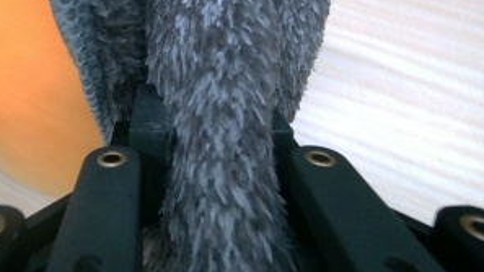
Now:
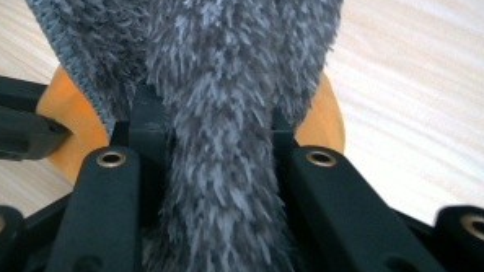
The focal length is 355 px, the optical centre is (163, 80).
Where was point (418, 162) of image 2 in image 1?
[359, 72]
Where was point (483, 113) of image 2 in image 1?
[426, 14]
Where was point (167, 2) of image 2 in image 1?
moved
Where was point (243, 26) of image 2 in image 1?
moved
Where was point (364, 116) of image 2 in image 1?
hidden
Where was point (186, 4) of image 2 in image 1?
moved
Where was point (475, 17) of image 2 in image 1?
out of view
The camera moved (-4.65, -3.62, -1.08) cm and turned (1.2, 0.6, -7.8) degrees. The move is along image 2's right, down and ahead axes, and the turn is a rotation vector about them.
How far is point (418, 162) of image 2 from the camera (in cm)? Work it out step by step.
Match in image 1: (359, 72)
Lens distortion: small
With the camera's turn undone = (359, 72) rotated by (-1.2, -0.6, 7.8) degrees = (353, 106)
Parallax in x = 353 − 418 = -65 px
Pixels from centre = 353 − 163 = 190 px
Depth = (focal length × move right − pixels from centre × move ahead) ÷ parallax = (355 × (-4.65) − 190 × (-1.08)) ÷ (-65) = (-1650.75 − (-205.2)) ÷ (-65) = -1445.55 ÷ (-65) = 22.2 cm
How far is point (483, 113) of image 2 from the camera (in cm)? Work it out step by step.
Match in image 1: (426, 14)
Lens distortion: small
With the camera's turn undone = (426, 14) rotated by (-1.2, -0.6, 7.8) degrees = (426, 58)
Parallax in x = 426 − 483 = -57 px
Pixels from centre = 426 − 163 = 263 px
Depth = (focal length × move right − pixels from centre × move ahead) ÷ parallax = (355 × (-4.65) − 263 × (-1.08)) ÷ (-57) = (-1650.75 − (-284.04)) ÷ (-57) = -1366.71 ÷ (-57) = 24.0 cm
